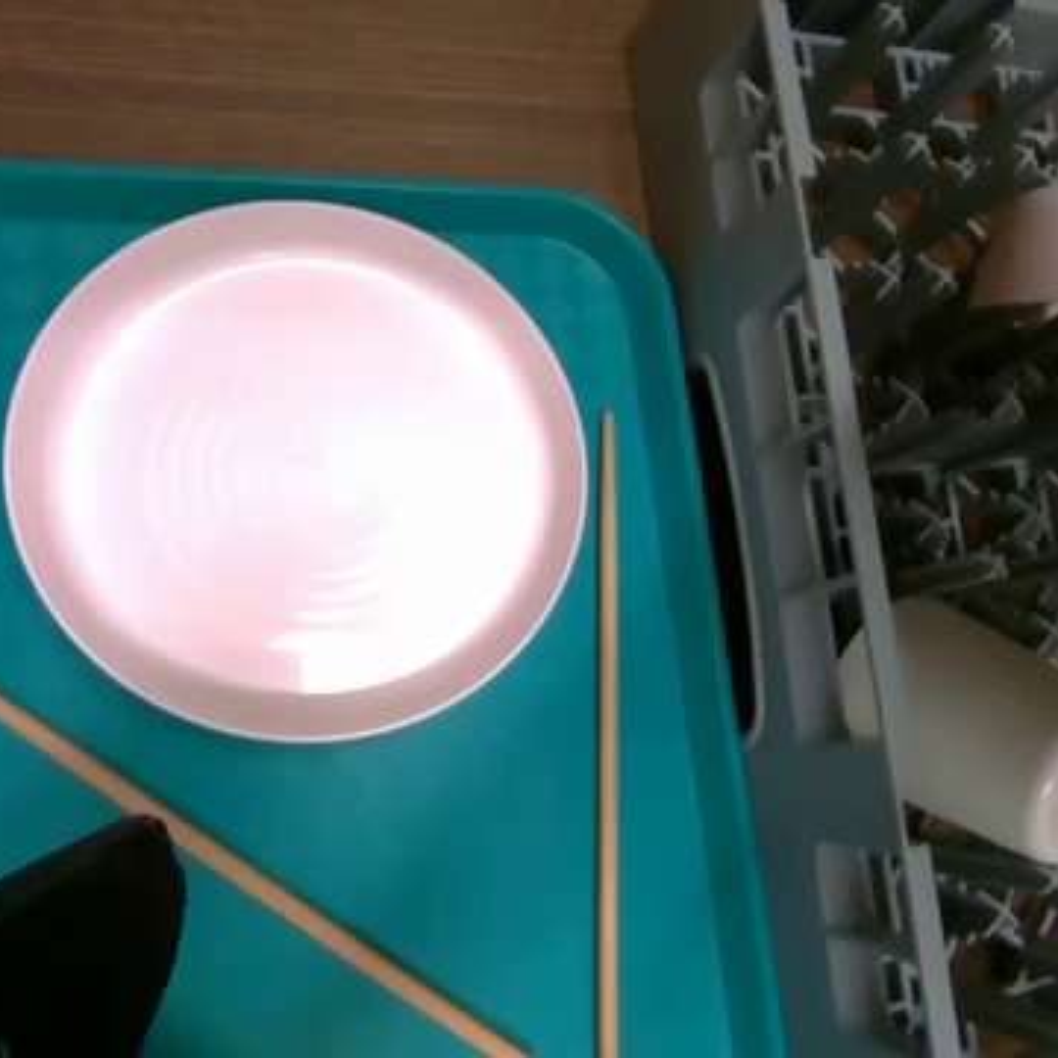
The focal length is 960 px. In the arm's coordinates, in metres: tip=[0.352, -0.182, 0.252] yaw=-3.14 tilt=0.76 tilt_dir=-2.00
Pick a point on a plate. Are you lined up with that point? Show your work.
Plate: pixel (295, 439)
Spot straight below the gripper: (358, 778)
Error right in the picture ~ -0.031 m
Error up in the picture ~ 0.116 m
Picture right, in the arm's axes = (cos(yaw), sin(yaw)) = (cos(-3.14), sin(-3.14)) = (-1.000, -0.002)
Picture up, in the arm's axes = (-sin(yaw), cos(yaw)) = (0.002, -1.000)
Move = error right * picture right + error up * picture up = -0.031 * (-1.000, -0.002) + 0.116 * (0.002, -1.000) = (0.031, -0.116) m
New position = tip + move = (0.352, -0.182) + (0.031, -0.116) = (0.383, -0.298) m
Length of the move = sqrt(0.031**2 + (-0.116)**2) = 0.120 m
Lined up (within 0.02 m)? 0.120 >= 0.02, so no
